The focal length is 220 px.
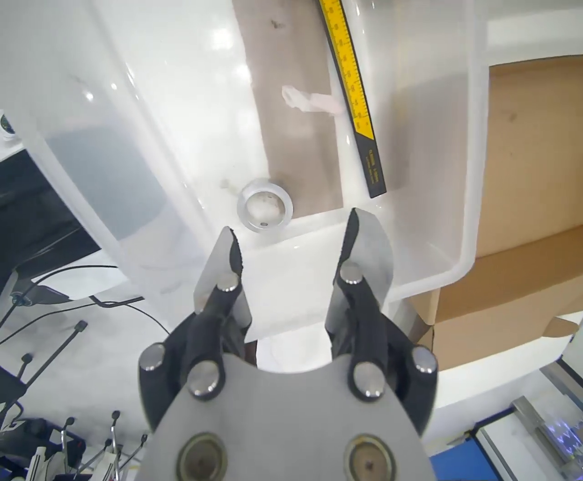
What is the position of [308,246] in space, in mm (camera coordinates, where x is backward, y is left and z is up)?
(-233, -18, -15)

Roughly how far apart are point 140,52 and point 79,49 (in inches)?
1.76

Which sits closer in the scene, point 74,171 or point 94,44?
point 74,171

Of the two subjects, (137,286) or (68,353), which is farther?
(68,353)

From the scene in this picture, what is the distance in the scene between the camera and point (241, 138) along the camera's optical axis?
17.7cm

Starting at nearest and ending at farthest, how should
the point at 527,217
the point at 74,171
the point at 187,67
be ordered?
the point at 74,171, the point at 187,67, the point at 527,217

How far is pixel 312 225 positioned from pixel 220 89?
5.51 inches

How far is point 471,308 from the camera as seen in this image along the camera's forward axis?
0.708 ft

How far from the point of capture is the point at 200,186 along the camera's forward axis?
19.2cm

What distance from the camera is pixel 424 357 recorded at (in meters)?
0.067

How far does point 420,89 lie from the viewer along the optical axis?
123 mm

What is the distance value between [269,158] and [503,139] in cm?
22.2

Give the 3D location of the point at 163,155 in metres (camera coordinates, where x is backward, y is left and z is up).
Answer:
(-0.177, 0.106, 0.064)

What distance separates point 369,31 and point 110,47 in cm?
18.4

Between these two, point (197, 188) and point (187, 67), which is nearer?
point (187, 67)

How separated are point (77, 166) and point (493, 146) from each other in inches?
12.50

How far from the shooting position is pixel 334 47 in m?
0.146

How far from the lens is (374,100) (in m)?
0.171

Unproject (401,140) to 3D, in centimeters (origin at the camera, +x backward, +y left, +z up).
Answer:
(-17.8, -9.1, 7.5)

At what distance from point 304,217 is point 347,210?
1.72 inches

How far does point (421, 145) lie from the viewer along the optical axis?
14.3cm

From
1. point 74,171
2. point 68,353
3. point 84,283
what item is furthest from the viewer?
point 68,353

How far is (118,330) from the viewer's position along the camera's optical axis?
1.167 meters
